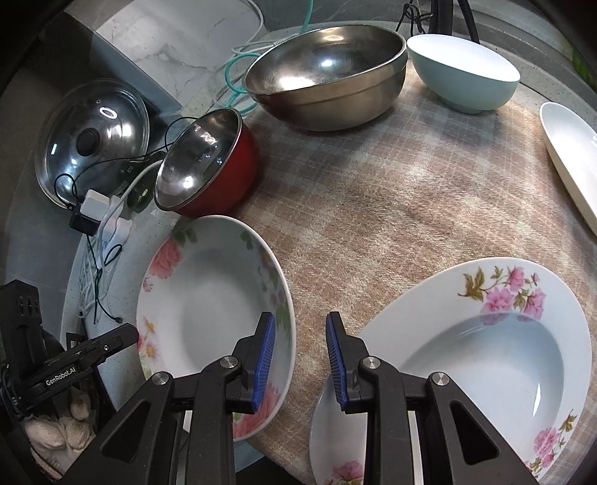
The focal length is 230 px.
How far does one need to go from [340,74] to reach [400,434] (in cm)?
26.0

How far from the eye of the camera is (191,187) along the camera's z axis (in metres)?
0.21

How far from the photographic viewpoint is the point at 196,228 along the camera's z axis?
180 millimetres

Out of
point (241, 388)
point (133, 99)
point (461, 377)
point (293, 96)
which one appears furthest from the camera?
point (133, 99)

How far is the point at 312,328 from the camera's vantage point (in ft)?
0.50

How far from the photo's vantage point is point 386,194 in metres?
0.15

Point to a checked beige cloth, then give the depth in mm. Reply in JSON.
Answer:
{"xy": [391, 209], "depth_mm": 149}

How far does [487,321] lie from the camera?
0.09 meters

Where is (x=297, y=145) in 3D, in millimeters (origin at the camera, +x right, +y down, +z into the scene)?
(-2, -107, 198)

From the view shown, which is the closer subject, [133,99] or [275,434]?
[275,434]

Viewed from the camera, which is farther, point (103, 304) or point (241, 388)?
point (103, 304)

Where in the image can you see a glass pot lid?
(93, 134)

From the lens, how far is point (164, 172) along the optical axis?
19.7 cm

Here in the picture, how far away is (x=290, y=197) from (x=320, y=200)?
0.03 metres

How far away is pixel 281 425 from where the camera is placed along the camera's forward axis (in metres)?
0.14

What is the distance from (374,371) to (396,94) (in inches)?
7.35

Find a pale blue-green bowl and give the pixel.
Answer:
(462, 75)

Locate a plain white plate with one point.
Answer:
[571, 157]

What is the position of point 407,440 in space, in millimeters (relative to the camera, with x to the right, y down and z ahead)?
(28, 47, 41)

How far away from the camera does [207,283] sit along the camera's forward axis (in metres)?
0.20

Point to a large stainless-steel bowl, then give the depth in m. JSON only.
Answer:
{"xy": [328, 75], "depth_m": 0.174}

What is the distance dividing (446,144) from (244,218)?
0.611 feet
